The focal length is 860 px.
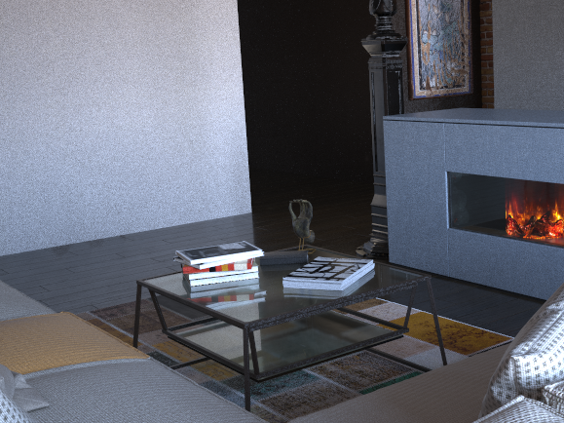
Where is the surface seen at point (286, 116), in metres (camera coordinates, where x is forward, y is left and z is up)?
(8.95, -0.05, 0.98)

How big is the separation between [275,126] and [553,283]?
18.3ft

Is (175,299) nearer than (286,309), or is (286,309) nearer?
(286,309)

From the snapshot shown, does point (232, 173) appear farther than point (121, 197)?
Yes

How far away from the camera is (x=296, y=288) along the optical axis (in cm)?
296

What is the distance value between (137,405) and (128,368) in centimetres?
33

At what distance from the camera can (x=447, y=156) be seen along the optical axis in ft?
14.2

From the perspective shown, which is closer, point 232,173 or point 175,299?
point 175,299

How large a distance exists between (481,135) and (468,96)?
4026 millimetres

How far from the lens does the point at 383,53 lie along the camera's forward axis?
4.91 m

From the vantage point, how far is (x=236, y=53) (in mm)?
6598

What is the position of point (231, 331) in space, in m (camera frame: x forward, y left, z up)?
(3.22, 0.18, -0.44)

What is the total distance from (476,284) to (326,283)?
5.36ft

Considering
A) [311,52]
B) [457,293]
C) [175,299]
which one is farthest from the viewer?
[311,52]

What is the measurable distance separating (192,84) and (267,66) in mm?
2797

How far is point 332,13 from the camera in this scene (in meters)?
8.04

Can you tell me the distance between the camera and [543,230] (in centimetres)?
390

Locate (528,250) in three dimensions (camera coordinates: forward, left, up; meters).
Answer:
(3.97, -1.16, -0.19)

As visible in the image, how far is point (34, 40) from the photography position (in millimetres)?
5780

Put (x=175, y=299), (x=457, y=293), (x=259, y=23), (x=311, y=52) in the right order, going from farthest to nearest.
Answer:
1. (x=259, y=23)
2. (x=311, y=52)
3. (x=457, y=293)
4. (x=175, y=299)

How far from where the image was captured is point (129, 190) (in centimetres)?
625

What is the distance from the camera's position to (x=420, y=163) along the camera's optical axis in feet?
14.8

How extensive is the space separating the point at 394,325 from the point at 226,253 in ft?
2.14
